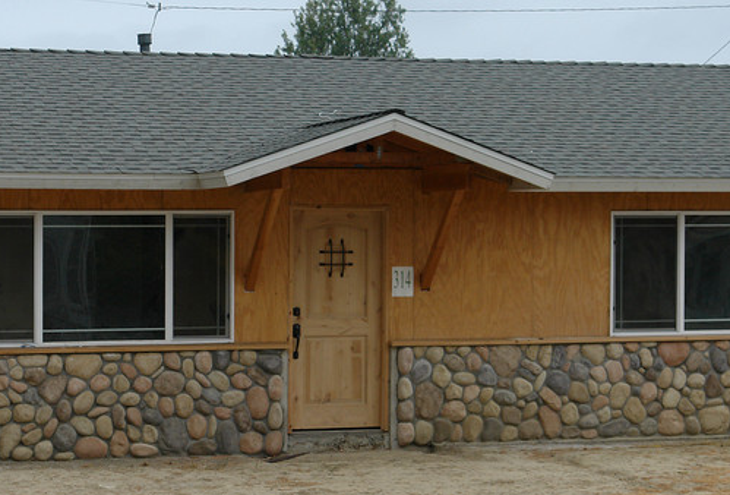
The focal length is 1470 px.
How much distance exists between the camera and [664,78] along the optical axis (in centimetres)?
1967

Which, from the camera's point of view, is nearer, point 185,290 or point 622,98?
point 185,290

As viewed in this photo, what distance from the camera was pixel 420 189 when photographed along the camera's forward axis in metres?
15.3

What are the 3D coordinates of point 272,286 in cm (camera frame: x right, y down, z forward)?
(-93, 39, 1476)

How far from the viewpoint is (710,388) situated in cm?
1603

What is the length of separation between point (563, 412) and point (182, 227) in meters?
4.49

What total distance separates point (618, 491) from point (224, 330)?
4.22 metres

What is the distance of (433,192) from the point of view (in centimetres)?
1525

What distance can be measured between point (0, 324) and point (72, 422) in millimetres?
1157

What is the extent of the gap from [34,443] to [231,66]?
246 inches

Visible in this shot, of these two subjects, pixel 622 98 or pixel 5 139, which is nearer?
pixel 5 139

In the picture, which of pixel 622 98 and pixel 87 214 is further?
pixel 622 98

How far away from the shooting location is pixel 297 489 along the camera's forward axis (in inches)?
507

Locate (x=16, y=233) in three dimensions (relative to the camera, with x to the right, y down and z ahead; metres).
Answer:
(-3.34, -0.13, 14.08)

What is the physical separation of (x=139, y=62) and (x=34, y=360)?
5290 millimetres

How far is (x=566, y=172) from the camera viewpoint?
14947 millimetres

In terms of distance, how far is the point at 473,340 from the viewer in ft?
50.6

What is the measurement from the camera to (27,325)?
14.1 metres

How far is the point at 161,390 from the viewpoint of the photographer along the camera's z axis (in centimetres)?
1433

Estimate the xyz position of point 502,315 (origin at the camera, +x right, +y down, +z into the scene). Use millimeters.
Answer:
(1451, 719, 15537)

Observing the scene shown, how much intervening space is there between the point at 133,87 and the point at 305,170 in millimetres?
2950
